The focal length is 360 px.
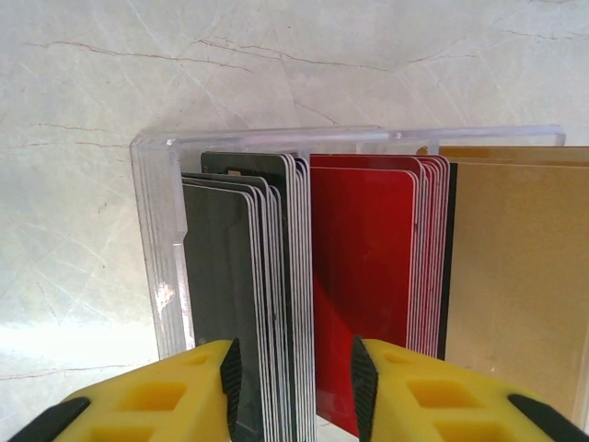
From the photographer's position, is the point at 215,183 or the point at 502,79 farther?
the point at 502,79

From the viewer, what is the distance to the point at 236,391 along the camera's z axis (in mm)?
90

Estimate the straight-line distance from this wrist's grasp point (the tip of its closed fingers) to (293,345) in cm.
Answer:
0.7

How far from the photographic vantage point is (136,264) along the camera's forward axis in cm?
13.9

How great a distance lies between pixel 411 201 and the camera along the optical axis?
0.090 m

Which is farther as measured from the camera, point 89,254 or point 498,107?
point 498,107

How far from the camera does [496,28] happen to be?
149 millimetres

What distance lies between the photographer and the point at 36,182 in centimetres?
12.5

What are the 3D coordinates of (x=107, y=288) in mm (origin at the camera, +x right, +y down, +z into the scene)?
(-71, 26, 139)

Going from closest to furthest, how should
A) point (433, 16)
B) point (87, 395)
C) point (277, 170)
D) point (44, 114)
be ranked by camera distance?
point (87, 395)
point (277, 170)
point (44, 114)
point (433, 16)

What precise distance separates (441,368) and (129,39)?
0.441 ft

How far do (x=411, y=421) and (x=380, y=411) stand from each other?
12 millimetres

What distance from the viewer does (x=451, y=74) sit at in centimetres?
15.0

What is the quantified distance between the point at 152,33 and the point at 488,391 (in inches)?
5.47

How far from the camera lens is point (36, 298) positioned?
13.4 centimetres

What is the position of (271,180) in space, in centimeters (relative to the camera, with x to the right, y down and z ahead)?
(-0.5, -1.1, 9.5)

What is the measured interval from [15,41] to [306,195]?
10.7cm

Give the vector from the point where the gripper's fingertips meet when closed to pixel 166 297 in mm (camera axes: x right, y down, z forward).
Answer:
(-51, -5, 51)

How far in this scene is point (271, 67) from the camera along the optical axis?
0.439 ft

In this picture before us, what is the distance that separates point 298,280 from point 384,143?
7.9cm

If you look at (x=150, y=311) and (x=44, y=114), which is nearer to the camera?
(x=44, y=114)

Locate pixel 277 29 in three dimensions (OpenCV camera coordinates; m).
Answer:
(-0.005, -0.070, 0.131)

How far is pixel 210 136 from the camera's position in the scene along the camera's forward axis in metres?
0.134

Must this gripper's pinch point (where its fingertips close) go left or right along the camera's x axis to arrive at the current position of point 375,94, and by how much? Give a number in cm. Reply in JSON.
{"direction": "right", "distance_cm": 3.3}

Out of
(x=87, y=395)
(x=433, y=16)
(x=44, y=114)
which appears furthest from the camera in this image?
(x=433, y=16)

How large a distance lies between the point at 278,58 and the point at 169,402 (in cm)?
11.7

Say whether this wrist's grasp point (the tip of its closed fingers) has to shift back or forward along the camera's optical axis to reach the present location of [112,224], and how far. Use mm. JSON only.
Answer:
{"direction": "forward", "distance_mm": 41}
